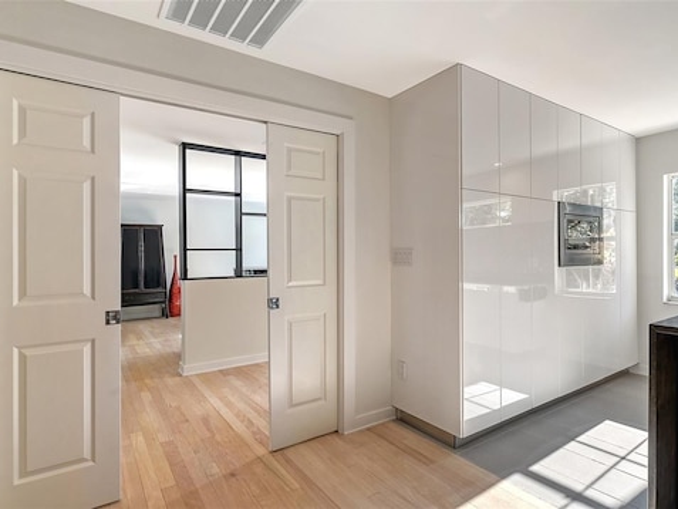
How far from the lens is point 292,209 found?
8.30ft

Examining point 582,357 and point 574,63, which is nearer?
point 574,63

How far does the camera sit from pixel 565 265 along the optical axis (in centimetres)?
306

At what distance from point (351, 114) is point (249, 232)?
352cm

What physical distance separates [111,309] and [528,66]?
2951 mm

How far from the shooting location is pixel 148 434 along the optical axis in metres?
2.67

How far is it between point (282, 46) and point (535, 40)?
1.50m

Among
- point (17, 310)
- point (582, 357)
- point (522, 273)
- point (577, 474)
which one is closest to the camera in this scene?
point (17, 310)

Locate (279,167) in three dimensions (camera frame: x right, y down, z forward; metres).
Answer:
(-0.41, -0.60, 2.46)

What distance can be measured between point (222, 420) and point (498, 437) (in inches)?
82.7

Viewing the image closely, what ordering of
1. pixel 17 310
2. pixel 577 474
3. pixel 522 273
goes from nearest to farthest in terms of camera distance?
pixel 17 310
pixel 577 474
pixel 522 273

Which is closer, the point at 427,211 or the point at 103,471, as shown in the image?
the point at 103,471

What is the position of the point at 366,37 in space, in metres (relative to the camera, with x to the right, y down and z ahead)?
(0.16, -1.26, 2.10)

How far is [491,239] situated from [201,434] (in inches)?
99.7

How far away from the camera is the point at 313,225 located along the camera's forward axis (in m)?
2.61

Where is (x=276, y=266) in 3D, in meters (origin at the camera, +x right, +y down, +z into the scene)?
(-0.43, 0.08, 2.46)

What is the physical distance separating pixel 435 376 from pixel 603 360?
2.16m

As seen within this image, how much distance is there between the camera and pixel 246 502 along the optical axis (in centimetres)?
191

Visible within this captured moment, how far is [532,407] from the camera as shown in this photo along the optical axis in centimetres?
280

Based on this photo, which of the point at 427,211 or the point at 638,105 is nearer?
the point at 427,211

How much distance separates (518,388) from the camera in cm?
267

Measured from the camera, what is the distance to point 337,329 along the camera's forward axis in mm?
2703

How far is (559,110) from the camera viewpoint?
303 centimetres
